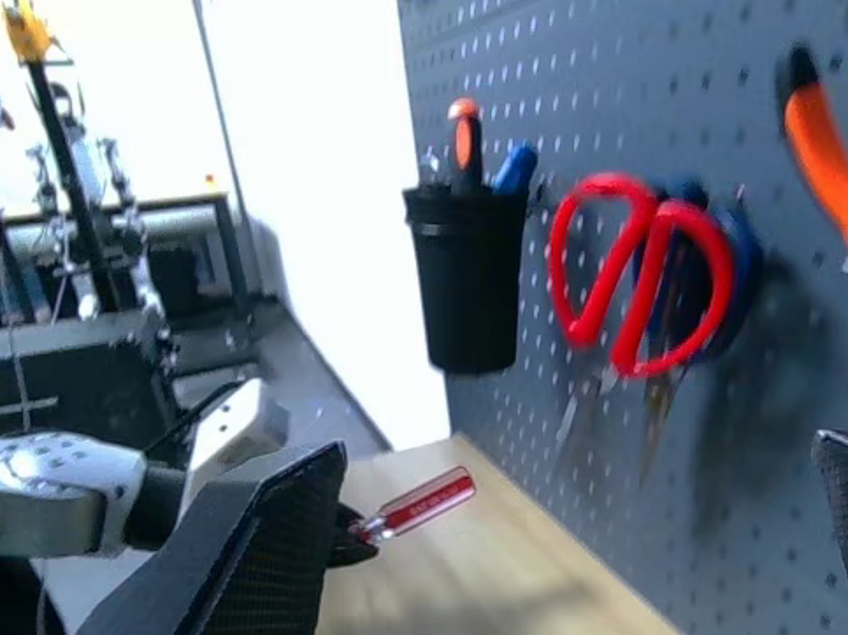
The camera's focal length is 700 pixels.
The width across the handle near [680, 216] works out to 4.2 centimeters.
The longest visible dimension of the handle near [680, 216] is 8.0 centimeters.
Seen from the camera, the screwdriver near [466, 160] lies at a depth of 43.3 centimeters.
